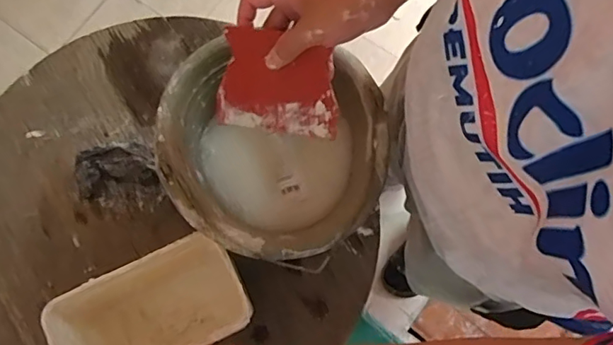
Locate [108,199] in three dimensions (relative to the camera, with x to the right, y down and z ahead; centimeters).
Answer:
(-27.0, 3.7, 70.6)

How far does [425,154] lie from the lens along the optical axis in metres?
0.416

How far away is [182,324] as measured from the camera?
643 millimetres

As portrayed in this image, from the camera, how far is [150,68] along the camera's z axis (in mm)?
772

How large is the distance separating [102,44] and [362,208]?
50.4 cm

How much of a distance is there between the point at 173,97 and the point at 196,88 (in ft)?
0.134

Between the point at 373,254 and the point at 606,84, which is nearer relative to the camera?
the point at 606,84

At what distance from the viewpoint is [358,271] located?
0.676 m

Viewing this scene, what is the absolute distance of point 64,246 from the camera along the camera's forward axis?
70.5 centimetres

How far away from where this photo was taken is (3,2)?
170.1 cm

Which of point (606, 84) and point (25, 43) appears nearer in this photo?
point (606, 84)

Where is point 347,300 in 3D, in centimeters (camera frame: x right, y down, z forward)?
(5.3, 16.5, 66.5)

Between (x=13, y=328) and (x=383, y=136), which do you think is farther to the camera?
(x=13, y=328)

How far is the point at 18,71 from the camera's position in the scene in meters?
1.691

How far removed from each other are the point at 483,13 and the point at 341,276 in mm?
434

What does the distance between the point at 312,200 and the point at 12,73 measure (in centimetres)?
148.2

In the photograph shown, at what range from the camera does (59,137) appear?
0.735m

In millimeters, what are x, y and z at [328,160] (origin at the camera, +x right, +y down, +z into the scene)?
(26, -14, 631)

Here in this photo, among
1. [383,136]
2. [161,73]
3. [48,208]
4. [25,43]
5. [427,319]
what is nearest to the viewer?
[383,136]

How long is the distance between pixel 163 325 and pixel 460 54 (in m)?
0.487

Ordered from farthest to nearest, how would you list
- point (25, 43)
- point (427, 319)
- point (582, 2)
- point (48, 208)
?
point (25, 43) > point (427, 319) > point (48, 208) > point (582, 2)

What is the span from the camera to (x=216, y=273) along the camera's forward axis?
665 millimetres

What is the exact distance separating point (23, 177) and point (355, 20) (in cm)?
53.9
